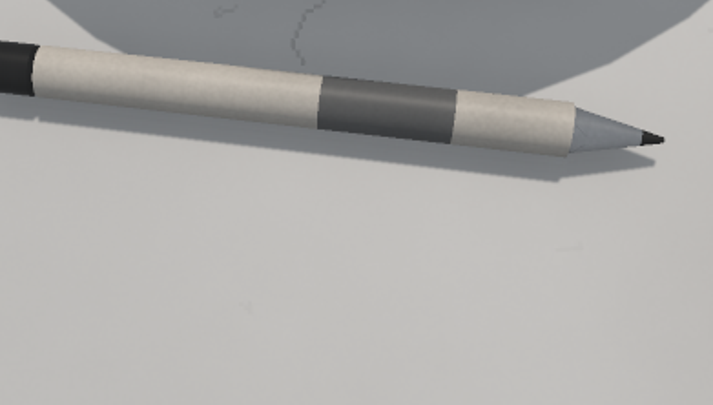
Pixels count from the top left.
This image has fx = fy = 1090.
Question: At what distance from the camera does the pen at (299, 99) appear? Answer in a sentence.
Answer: It's 173 millimetres away.

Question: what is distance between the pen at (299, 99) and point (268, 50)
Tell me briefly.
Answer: Around 16 millimetres.

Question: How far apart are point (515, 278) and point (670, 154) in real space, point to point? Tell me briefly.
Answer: roughly 32 millimetres

